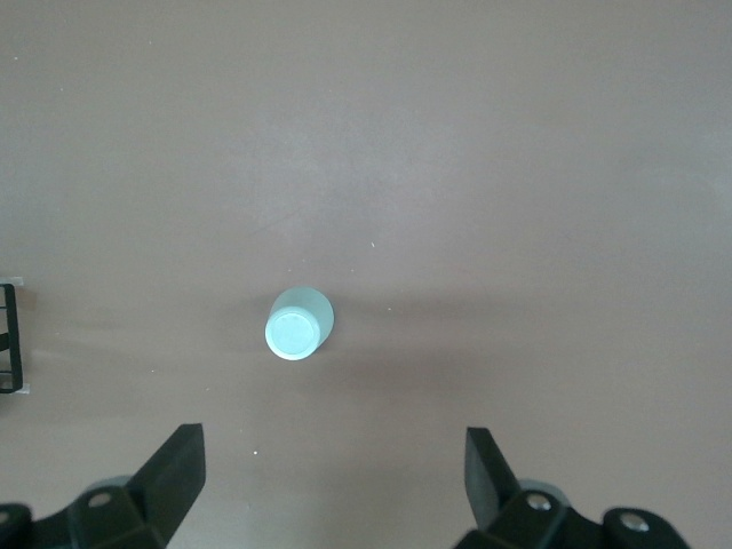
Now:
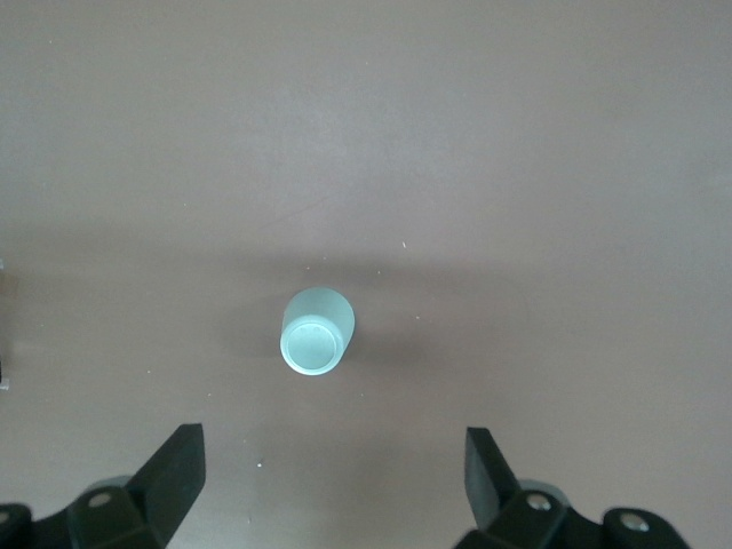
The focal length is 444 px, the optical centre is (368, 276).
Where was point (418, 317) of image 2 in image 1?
[389, 308]
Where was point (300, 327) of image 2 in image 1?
[281, 317]
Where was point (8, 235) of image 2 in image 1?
[27, 255]
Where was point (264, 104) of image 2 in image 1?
[244, 130]
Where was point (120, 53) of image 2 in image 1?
[120, 94]
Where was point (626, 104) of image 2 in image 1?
[557, 112]
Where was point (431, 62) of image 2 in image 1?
[386, 86]
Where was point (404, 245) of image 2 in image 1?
[373, 245]
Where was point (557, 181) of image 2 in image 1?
[504, 181]
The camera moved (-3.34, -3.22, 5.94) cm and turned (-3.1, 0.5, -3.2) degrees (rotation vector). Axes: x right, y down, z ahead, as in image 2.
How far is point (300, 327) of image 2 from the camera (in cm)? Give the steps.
In image 1: (281, 317)
Lens distortion: small
Corrected for the turn = (281, 317) rotated by (3.1, -0.5, 3.2) degrees = (276, 288)
Parallax in y = 288 − 327 = -39 px
Pixels from centre = 288 − 276 = 12 px
Depth = (focal length × move down − pixels from centre × move ahead) ÷ parallax = (444 × (-3.22) − 12 × 5.94) ÷ (-39) = (-1429.68 − 71.28) ÷ (-39) = -1500.96 ÷ (-39) = 38.5 cm
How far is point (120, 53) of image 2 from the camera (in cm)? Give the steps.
In image 1: (120, 94)
Lens distortion: small
Corrected for the turn = (120, 94) rotated by (3.1, -0.5, 3.2) degrees = (120, 50)
Parallax in y = 50 − 53 = -3 px, too small to triangulate
Depth ≈ 42.1 cm
